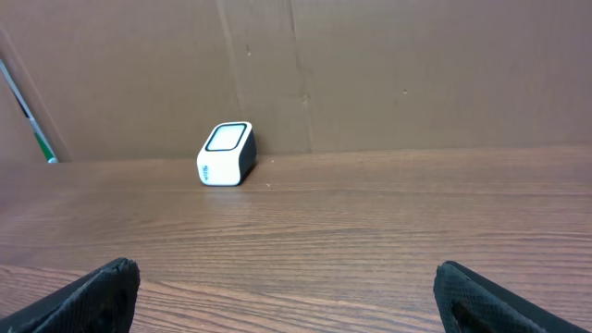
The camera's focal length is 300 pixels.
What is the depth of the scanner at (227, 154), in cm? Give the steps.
True size ≈ 11.6 cm
Endpoints: (198, 154), (256, 154)
Apparent size = 256 − 198 = 58 px
Depth = focal length × true size ÷ apparent size = 300 × 11.6 ÷ 58 = 60.0 cm
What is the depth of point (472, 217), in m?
0.383
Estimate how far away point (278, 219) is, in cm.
44.8
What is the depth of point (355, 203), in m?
0.455
